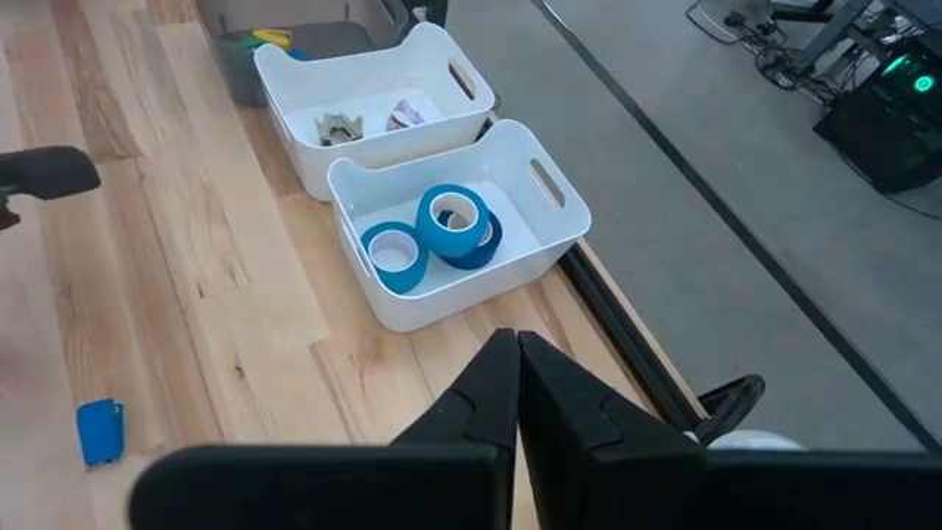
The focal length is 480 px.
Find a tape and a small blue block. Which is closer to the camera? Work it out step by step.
Tape: at (452, 242), depth ~ 40.4 cm
Small blue block: at (99, 417), depth ~ 30.7 cm
Compare the depths: 30.7 < 40.4
Closer: small blue block
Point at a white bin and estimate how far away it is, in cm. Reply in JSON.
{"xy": [420, 72], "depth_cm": 52.8}
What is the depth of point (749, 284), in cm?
166.5
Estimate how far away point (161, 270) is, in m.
0.385
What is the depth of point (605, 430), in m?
0.062
